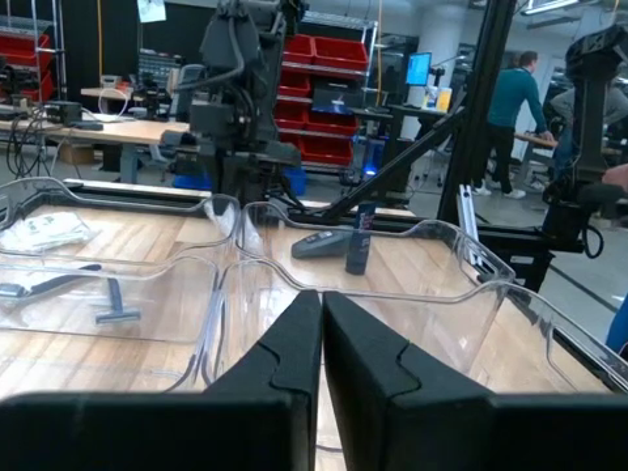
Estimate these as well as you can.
Input: Work out which of point (366,39) and point (463,104) is closer to the camera.
Output: point (463,104)
Input: Tell me the distance from the viewpoint to point (264,161). (Unit: metres) A rough figure will do.
Output: 0.5
Input: What's the z-distance of point (615,288) from the camera in metres? A rough figure will do.
Output: 2.9
Input: Where along the depth axis is point (441,41), counting from the camera in metres? A rough figure will do.
Output: 3.9
Input: Which is more close to camera, point (261,369) or point (11,104)?
Output: point (261,369)
Input: Could you tell me how far apart point (366,39) and point (11,104) really are in metres? A rough figure will do.
Output: 3.0
